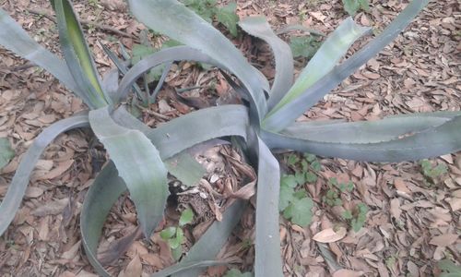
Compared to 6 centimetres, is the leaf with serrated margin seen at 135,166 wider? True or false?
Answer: True
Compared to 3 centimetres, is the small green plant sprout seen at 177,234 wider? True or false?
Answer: True
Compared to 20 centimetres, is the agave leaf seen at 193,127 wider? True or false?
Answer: False
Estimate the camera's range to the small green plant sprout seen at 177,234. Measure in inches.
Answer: Approx. 68.0 inches
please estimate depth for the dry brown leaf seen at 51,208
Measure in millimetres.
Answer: Approx. 1828 millimetres
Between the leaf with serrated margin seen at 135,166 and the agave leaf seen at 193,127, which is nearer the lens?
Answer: The leaf with serrated margin
